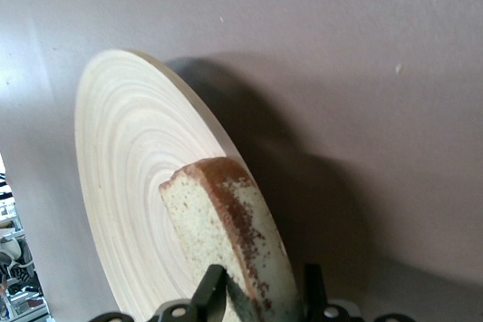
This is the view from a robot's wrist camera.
If the image were rotated a full 360 degrees, which side would the round light-wood plate at (144, 125) be on, left or right?
Answer: left
Would you be wrong to say the round light-wood plate at (144, 125) is in neither the centre nor the left of the picture?
Answer: yes
